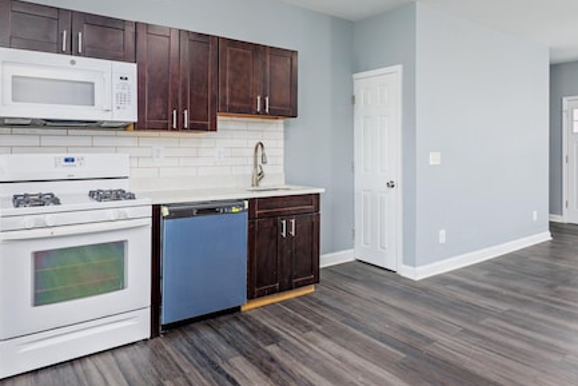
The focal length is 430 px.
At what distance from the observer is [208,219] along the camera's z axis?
3.23 metres

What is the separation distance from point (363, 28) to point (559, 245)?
381 centimetres

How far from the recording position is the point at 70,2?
3.29m

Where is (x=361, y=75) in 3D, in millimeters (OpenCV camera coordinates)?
(811, -1302, 4709)

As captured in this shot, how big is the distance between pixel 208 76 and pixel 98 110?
2.88 ft

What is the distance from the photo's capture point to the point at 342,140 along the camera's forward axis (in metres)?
4.79

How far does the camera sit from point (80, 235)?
8.97 feet

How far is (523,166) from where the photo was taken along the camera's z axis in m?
5.38

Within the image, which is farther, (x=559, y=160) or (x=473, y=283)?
(x=559, y=160)

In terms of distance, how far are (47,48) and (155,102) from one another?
2.37ft

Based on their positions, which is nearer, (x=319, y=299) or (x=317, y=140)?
(x=319, y=299)

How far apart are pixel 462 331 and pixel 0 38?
3531 millimetres

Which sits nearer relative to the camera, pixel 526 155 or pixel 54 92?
pixel 54 92

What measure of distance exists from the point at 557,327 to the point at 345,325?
1.52m

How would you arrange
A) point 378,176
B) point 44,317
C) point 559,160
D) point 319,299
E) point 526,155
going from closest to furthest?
point 44,317 < point 319,299 < point 378,176 < point 526,155 < point 559,160

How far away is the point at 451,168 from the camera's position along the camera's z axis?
14.7ft

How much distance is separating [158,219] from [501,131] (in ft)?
13.5

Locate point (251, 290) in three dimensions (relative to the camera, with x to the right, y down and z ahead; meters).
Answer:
(-0.28, 0.78, 3.52)

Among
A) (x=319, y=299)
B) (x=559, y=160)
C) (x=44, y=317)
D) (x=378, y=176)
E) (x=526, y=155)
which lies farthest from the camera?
(x=559, y=160)

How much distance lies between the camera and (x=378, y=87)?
4523mm

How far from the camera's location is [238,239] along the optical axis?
338 cm

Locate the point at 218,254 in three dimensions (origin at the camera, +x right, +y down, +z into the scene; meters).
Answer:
(-0.51, 0.45, 3.28)

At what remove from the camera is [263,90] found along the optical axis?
3833mm
